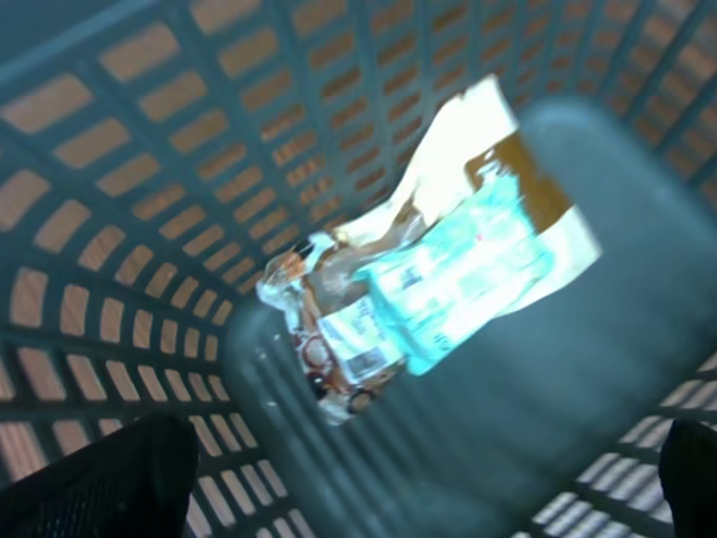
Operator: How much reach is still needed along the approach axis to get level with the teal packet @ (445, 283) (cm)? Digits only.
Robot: 20.1
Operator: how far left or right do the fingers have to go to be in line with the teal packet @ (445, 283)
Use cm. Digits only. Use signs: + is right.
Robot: +1.5
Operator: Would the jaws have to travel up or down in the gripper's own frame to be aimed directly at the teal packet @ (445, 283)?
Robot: down
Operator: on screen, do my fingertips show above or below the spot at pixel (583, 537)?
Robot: above
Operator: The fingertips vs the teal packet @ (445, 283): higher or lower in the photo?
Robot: lower
